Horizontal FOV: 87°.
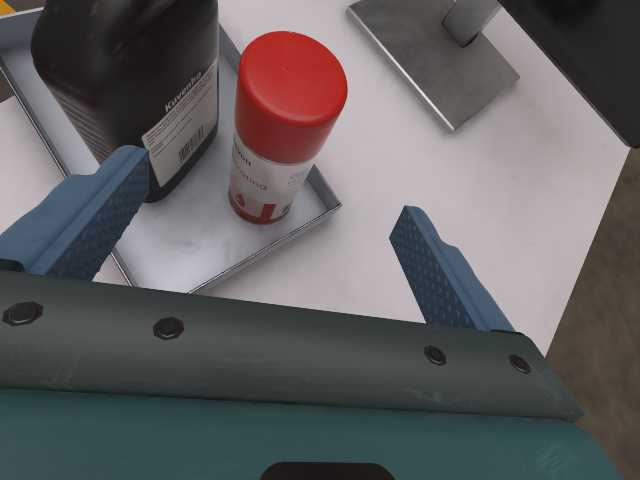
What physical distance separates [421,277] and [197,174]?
0.276 m

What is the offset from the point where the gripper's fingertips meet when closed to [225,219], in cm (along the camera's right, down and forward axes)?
(-7.7, -0.2, 18.5)

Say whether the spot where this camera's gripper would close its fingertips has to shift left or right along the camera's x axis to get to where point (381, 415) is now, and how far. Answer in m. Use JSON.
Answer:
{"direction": "right", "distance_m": 0.026}

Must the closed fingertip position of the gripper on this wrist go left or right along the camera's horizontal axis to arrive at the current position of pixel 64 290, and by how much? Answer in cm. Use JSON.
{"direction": "left", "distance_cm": 2.6}

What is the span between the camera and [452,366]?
0.220 feet

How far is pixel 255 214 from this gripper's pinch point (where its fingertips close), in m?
0.173

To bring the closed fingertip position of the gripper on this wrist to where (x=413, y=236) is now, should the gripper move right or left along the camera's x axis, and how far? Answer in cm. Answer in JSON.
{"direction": "right", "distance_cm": 5.6}

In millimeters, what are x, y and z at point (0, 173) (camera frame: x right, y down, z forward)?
(-278, -58, 295)

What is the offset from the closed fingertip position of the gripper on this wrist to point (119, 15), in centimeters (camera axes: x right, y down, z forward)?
(-8.0, -9.0, 1.2)

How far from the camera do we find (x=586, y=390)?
1311mm

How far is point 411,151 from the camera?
0.429 meters

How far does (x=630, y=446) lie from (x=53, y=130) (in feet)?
6.411

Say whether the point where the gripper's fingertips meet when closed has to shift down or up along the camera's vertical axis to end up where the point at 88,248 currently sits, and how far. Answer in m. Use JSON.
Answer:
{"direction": "down", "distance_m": 0.021}

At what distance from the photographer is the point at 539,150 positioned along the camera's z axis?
496mm

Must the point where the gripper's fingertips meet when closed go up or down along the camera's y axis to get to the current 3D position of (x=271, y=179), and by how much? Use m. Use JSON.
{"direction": "up", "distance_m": 0.026}

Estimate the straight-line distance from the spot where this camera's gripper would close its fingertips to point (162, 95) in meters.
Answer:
0.128

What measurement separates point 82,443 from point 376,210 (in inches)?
14.47

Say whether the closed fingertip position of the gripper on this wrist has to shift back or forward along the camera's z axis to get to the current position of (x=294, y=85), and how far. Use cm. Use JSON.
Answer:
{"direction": "forward", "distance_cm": 3.8}

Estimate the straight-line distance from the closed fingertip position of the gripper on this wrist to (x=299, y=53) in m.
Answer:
0.100

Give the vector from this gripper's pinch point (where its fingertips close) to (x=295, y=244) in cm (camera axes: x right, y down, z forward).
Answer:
(-0.9, 2.3, 20.1)
